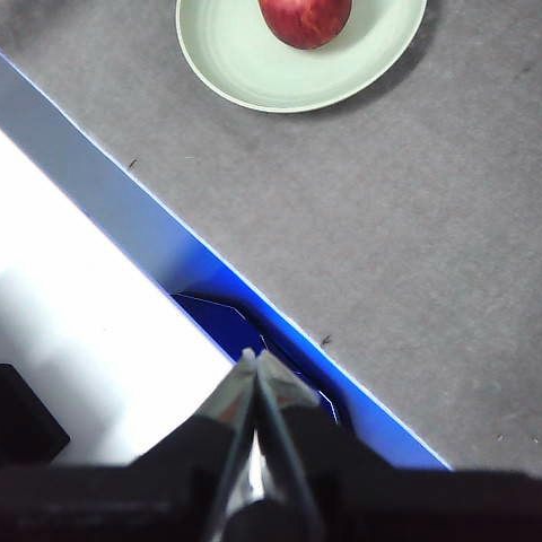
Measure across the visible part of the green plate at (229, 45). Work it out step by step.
True size ≈ 17.2 cm
Edge pixels: (185, 56), (399, 56)
Apparent size = 399 − 185 = 214 px
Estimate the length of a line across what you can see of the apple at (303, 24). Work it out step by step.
True size ≈ 5.7 cm
Edge pixels: (268, 24), (343, 24)
Apparent size = 343 − 268 = 75 px
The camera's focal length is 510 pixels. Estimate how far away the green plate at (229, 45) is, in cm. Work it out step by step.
Depth = focal length × true size ÷ apparent size = 510 × 17.2 ÷ 214 = 41.0 cm
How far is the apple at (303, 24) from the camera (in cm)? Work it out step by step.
Depth = focal length × true size ÷ apparent size = 510 × 5.7 ÷ 75 = 38.8 cm
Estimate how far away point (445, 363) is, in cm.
35.1
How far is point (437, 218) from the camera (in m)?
0.372
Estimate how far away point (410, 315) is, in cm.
36.2
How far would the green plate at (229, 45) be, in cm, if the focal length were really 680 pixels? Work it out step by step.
Depth = focal length × true size ÷ apparent size = 680 × 17.2 ÷ 214 = 54.7 cm
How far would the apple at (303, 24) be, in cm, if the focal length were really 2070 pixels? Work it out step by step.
Depth = focal length × true size ÷ apparent size = 2070 × 5.7 ÷ 75 = 157.3 cm
